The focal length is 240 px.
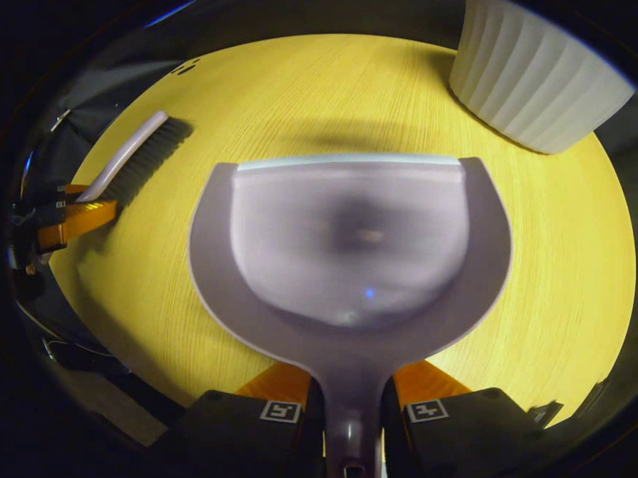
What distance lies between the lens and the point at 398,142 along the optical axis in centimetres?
20.1

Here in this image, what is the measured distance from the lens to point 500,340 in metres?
0.132

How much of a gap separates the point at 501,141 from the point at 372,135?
165 mm

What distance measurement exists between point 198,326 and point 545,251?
343 millimetres

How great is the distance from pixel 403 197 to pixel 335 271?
0.080 metres

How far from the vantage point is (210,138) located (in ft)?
0.791

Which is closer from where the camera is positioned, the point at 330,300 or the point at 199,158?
the point at 330,300

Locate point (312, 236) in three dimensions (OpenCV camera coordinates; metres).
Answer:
(-0.005, -0.002, 0.169)

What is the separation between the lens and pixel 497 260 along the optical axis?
4.38 inches

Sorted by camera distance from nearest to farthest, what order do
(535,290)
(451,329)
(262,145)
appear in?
(451,329) → (535,290) → (262,145)

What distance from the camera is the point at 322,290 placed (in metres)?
0.158

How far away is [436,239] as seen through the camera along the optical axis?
152mm

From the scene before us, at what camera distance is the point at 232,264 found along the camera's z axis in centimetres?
16.6

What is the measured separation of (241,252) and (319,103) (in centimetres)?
21.0

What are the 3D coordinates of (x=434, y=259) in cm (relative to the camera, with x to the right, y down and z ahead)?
(8.1, 1.6, 14.9)

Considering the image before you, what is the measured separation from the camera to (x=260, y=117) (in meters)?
0.240

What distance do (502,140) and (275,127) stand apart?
270 mm

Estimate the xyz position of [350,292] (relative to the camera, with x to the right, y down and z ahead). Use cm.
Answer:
(2.1, 4.2, 15.5)

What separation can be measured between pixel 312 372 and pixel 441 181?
171 millimetres

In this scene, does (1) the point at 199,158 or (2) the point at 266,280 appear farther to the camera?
(1) the point at 199,158

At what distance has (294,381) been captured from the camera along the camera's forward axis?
0.308ft

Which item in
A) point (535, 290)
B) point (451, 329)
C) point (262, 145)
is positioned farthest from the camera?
point (262, 145)

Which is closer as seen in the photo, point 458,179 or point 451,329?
point 451,329
